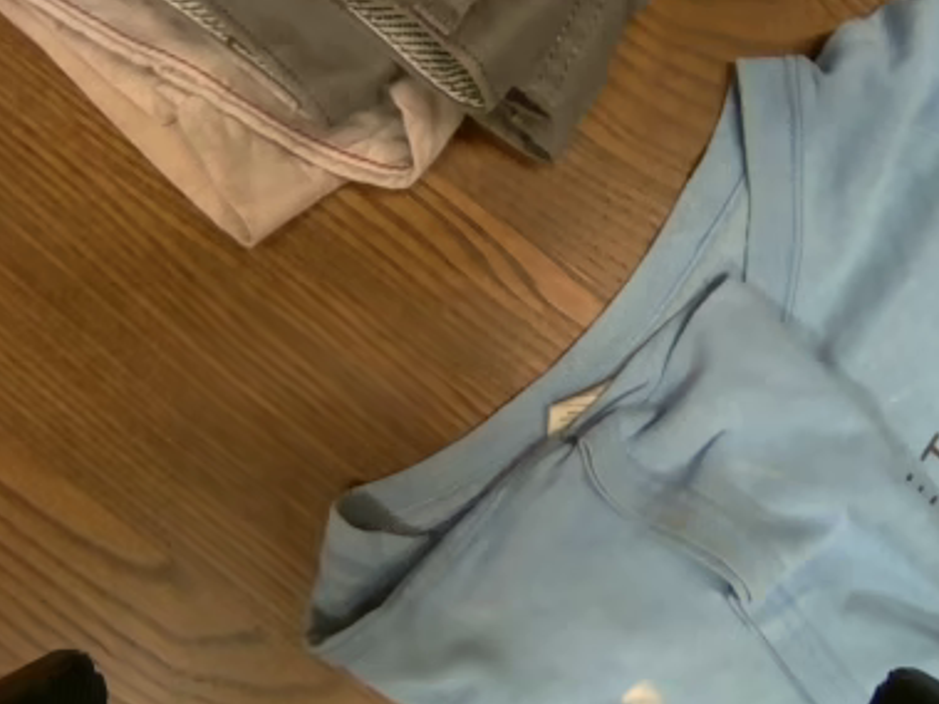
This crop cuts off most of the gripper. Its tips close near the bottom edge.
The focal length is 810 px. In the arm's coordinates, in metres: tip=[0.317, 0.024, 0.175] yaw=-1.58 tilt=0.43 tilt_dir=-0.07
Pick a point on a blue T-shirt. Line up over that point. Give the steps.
Blue T-shirt: pixel (893, 447)
Spot straight below the gripper: (473, 496)
Offset right in the picture ≈ 0.143 m
Offset up in the picture ≈ 0.019 m
Picture right, in the arm's axes = (cos(yaw), sin(yaw)) = (cos(-1.58), sin(-1.58)) = (-0.009, -1.000)
Picture up, in the arm's axes = (-sin(yaw), cos(yaw)) = (1.000, -0.009)
Move = offset right · picture right + offset up · picture up = 0.143 · (-0.009, -1.000) + 0.019 · (1.000, -0.009) = (0.018, -0.143) m
Target = tip + move = (0.317, 0.024) + (0.018, -0.143) = (0.335, -0.119) m
Length of the move = √(0.018² + (-0.143)²) = 0.144 m
Lined up to begin with (within 0.02 m)? 0.144 ≥ 0.02, so no
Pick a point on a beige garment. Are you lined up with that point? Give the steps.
Beige garment: pixel (253, 162)
Spot straight below the gripper: (473, 496)
Offset right in the picture ≈ -0.070 m
Offset up in the picture ≈ 0.106 m
Picture right, in the arm's axes = (cos(yaw), sin(yaw)) = (cos(-1.58), sin(-1.58)) = (-0.009, -1.000)
Picture up, in the arm's axes = (-sin(yaw), cos(yaw)) = (1.000, -0.009)
Move = offset right · picture right + offset up · picture up = -0.070 · (-0.009, -1.000) + 0.106 · (1.000, -0.009) = (0.107, 0.069) m
Target = tip + move = (0.317, 0.024) + (0.107, 0.069) = (0.424, 0.093) m
Length of the move = √(0.107² + 0.069²) = 0.127 m
Lined up (within 0.02 m)? 0.127 ≥ 0.02, so no
